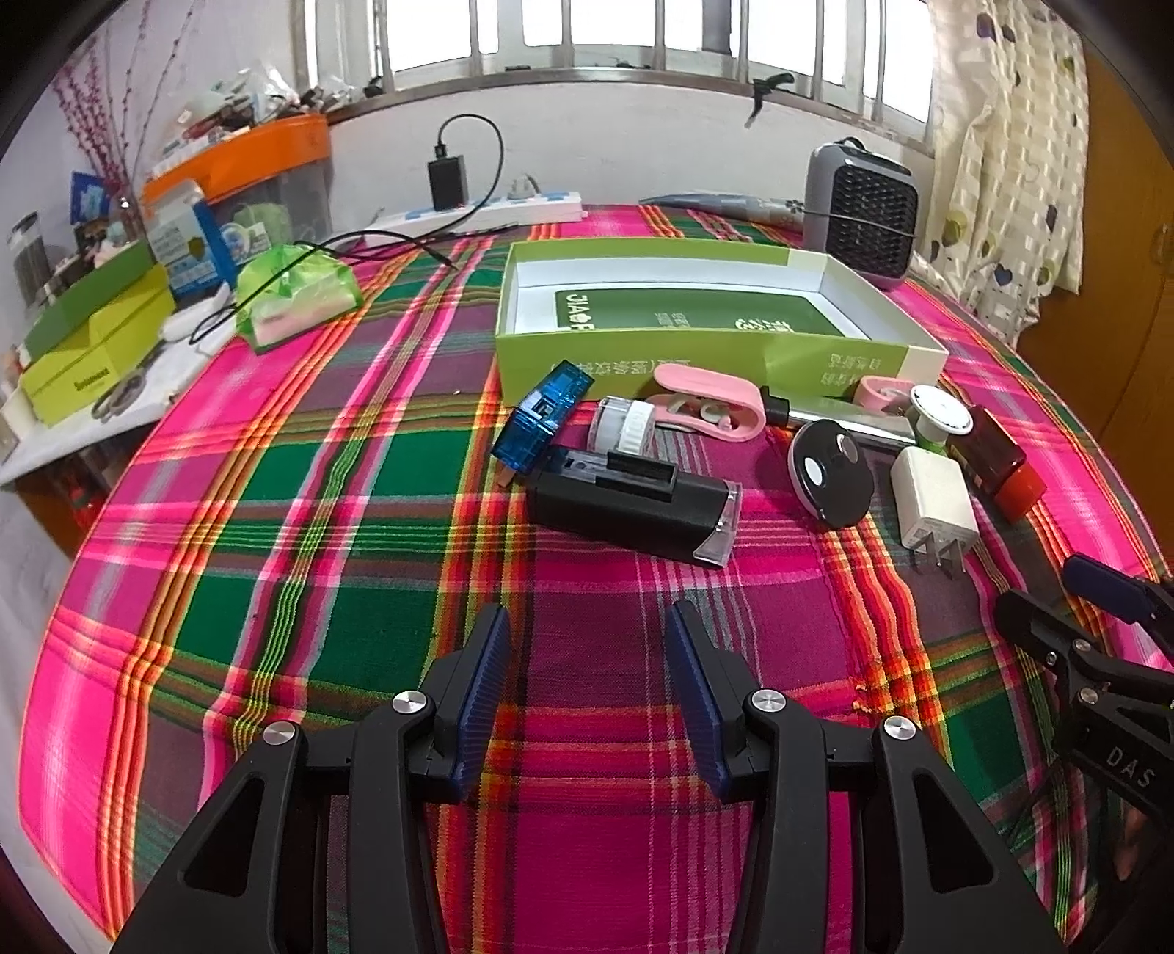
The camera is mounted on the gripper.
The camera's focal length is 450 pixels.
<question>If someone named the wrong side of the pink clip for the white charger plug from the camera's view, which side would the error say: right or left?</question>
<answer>Left.</answer>
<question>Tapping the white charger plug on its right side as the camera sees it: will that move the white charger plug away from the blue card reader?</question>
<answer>No.</answer>
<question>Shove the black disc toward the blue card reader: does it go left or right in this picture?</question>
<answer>Left.</answer>
